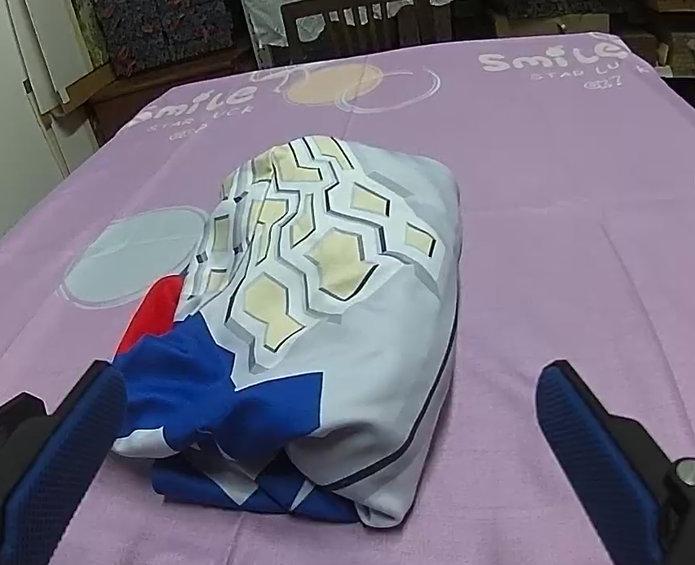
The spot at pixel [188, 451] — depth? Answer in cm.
About 24.2 cm

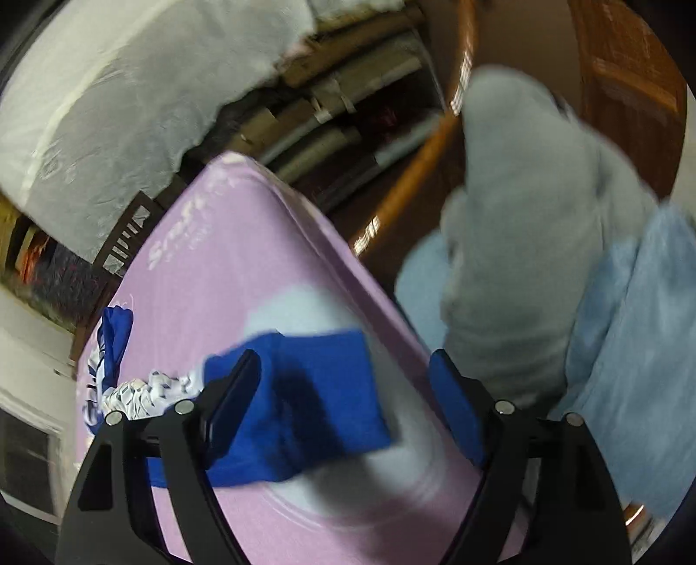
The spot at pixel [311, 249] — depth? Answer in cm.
About 24.5 cm

